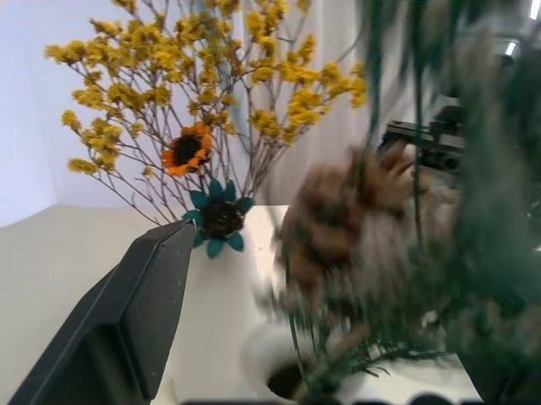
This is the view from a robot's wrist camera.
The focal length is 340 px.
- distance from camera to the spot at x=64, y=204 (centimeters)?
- approx. 81.3cm
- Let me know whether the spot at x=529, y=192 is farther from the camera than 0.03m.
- yep
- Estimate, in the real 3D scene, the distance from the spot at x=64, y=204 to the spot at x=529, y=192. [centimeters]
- approx. 93.0cm
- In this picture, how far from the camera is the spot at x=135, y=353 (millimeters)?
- approx. 66mm
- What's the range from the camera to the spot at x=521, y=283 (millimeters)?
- approx. 61mm
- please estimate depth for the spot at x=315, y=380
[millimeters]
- approx. 123mm
